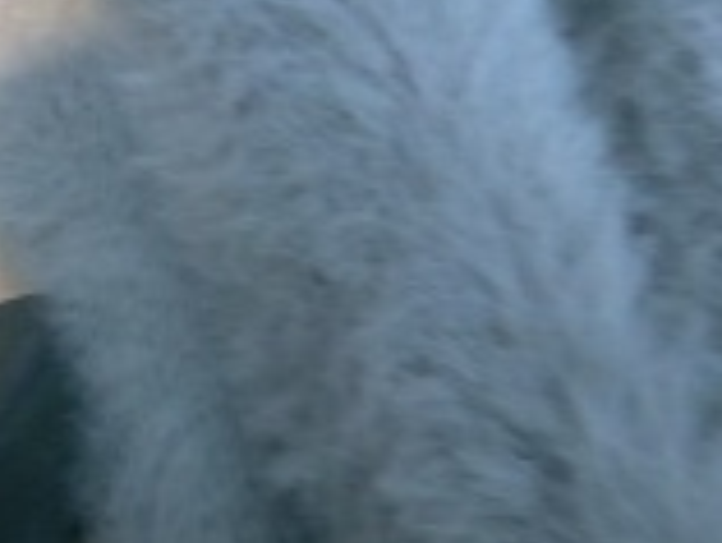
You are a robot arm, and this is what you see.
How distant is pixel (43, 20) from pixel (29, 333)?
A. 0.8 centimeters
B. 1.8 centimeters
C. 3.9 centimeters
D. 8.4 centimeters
C
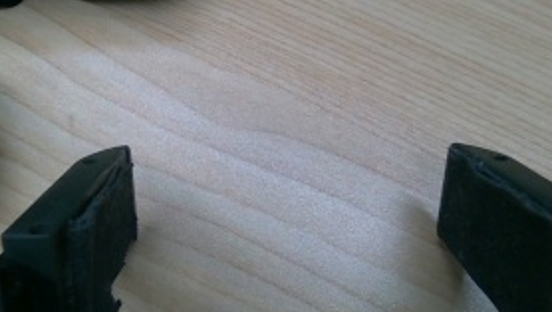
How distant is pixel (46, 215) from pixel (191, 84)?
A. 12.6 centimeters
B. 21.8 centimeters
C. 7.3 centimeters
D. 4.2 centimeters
C
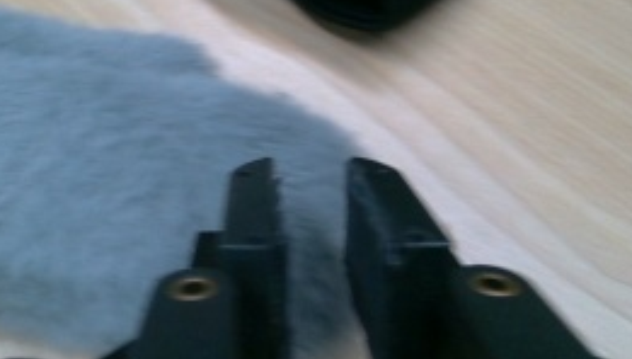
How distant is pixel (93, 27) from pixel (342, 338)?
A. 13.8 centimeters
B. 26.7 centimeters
A
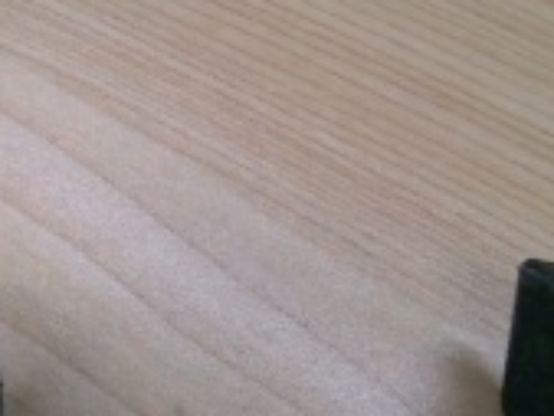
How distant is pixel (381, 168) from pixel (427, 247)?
1.7 centimeters
